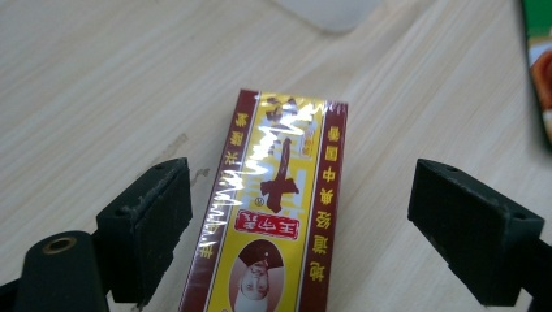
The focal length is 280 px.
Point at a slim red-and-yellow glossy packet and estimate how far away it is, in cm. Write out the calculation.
Location: (274, 215)
Opposite edges: (210, 200), (336, 215)
Size in the image = sqrt((336 - 210)^2 + (215 - 200)^2) = 127 px
True size: about 5.7 cm
Distance from the camera = focal length * true size / size in the image = 280 * 5.7 / 127 = 12.6 cm
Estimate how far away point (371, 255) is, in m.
0.142
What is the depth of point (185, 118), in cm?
17.6
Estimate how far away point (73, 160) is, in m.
0.168
